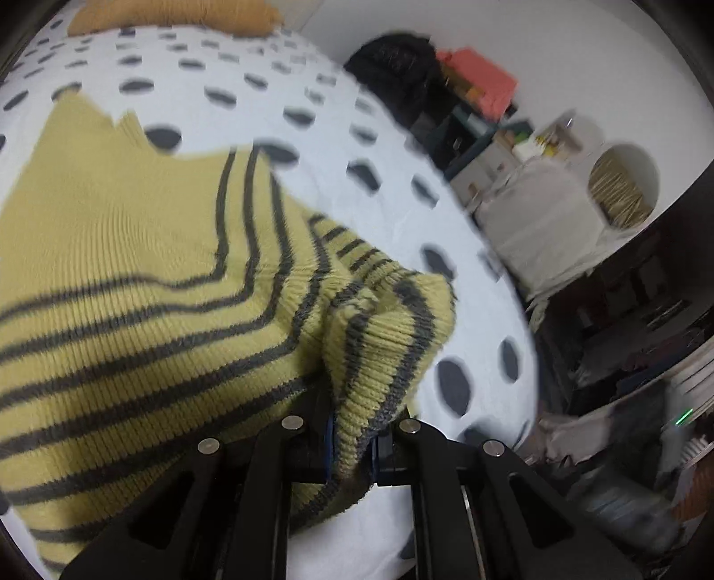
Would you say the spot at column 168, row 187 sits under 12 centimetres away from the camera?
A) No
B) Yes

A) No

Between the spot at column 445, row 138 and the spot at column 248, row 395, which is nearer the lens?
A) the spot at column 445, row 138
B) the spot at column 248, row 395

B) the spot at column 248, row 395

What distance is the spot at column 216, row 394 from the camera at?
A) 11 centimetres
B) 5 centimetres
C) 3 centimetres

A) 11 centimetres

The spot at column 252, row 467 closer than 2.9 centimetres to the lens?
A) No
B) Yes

A) No

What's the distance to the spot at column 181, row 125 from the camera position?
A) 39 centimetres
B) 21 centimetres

B) 21 centimetres

